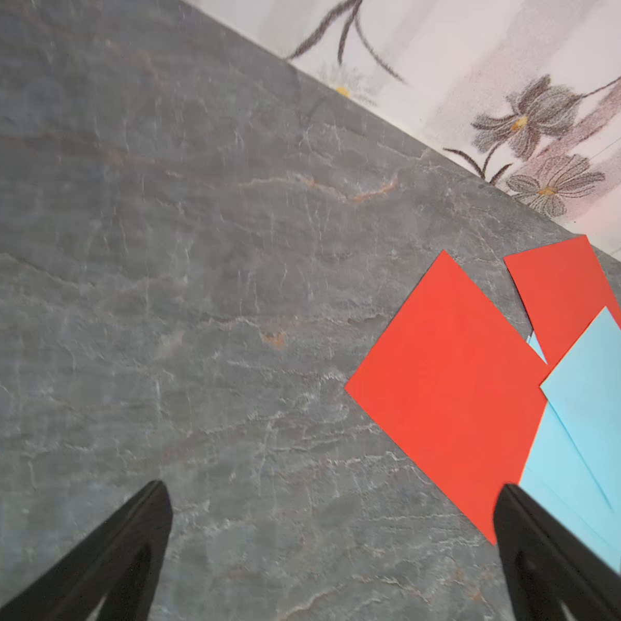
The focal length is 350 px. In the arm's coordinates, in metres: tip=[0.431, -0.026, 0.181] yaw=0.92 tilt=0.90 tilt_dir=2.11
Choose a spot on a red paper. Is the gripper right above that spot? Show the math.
Red paper: pixel (445, 382)
Spot straight below the gripper: (224, 466)
Gap right in the picture: about 0.201 m
Gap up in the picture: about 0.064 m
Picture right, in the arm's axes = (cos(yaw), sin(yaw)) = (cos(0.92), sin(0.92)) = (0.606, 0.796)
Picture up, in the arm's axes = (-sin(yaw), cos(yaw)) = (-0.796, 0.606)
Move = gap right * picture right + gap up * picture up = 0.201 * (0.606, 0.796) + 0.064 * (-0.796, 0.606) = (0.071, 0.199) m
Goal = tip + move = (0.431, -0.026) + (0.071, 0.199) = (0.502, 0.173) m
Length of the move = sqrt(0.071^2 + 0.199^2) = 0.211 m
Lined up (within 0.02 m)? 0.211 >= 0.02, so no
